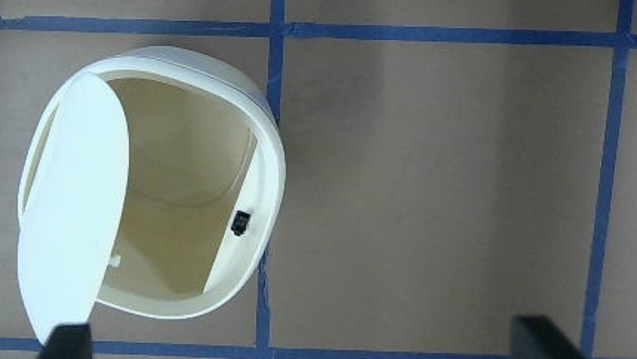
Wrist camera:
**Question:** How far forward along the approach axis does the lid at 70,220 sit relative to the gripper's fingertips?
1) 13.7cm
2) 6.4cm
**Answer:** 1

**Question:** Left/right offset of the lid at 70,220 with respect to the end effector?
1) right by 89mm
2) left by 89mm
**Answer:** 2

